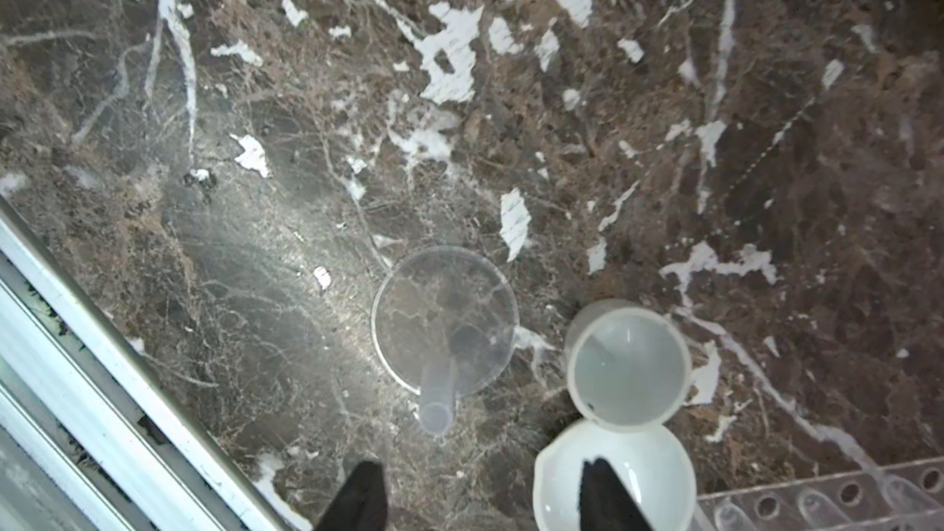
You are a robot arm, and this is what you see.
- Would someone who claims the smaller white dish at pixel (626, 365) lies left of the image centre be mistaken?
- Yes
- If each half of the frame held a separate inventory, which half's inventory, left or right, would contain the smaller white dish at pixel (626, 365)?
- Right
